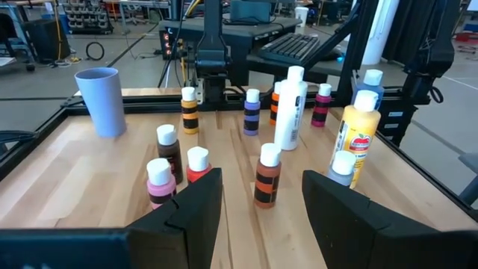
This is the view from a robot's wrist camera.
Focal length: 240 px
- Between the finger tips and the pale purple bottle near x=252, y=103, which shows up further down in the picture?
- The finger tips are further down in the picture.
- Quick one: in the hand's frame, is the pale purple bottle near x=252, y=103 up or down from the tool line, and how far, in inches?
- Go 2.0 in down.
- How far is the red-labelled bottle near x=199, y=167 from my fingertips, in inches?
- It's 8.2 in.
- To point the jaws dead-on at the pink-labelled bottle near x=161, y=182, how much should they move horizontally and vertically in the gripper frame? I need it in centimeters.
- Shift 10.4 cm left and 9.3 cm down.
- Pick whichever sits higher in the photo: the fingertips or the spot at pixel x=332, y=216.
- In the photo, the fingertips appear higher than the spot at pixel x=332, y=216.
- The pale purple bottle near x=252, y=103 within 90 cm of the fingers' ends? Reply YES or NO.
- YES
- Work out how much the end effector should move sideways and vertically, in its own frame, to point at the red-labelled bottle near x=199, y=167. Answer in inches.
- Go 2.5 in left and 3.4 in down.
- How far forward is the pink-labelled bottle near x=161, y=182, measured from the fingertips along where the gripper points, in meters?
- Roughly 0.152 m ahead of the tips.
